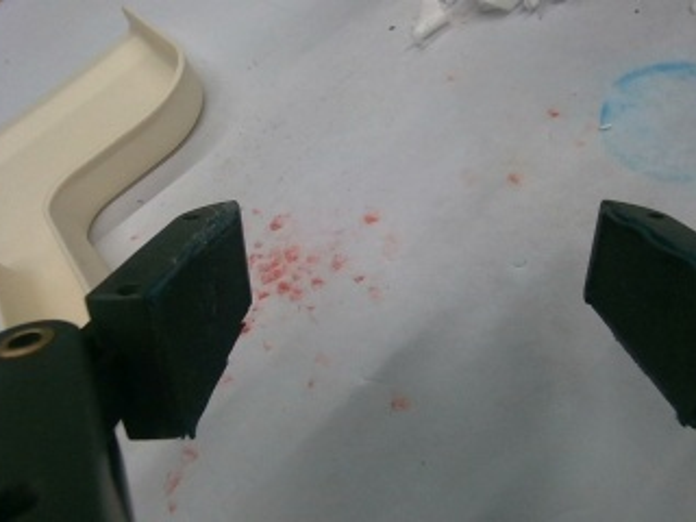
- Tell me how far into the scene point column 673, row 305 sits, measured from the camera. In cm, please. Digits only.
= 7.3
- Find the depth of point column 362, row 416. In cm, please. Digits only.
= 11.9
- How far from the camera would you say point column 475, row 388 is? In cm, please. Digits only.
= 11.4
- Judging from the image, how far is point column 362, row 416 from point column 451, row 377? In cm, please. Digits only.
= 2.5
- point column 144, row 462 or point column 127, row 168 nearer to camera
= point column 144, row 462
